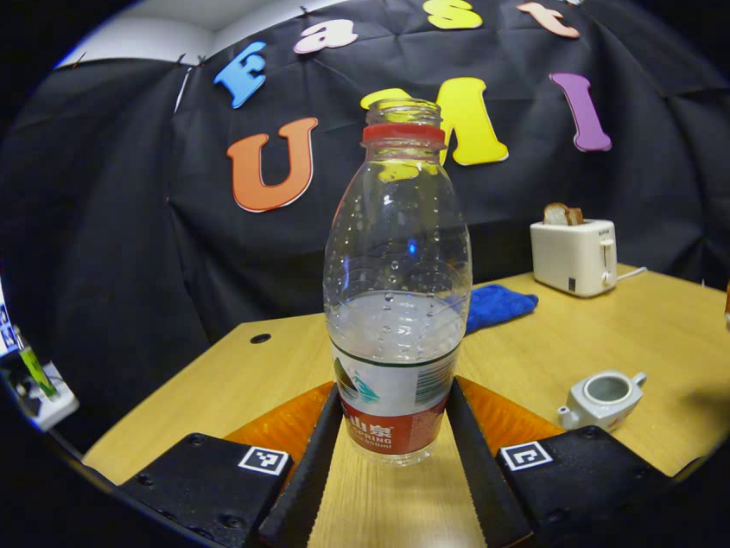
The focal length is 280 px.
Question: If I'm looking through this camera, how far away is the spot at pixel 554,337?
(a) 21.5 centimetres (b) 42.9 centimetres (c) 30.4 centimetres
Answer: c

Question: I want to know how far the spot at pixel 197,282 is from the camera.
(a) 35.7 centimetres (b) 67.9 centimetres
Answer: b

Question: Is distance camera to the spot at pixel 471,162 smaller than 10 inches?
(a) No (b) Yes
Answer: a

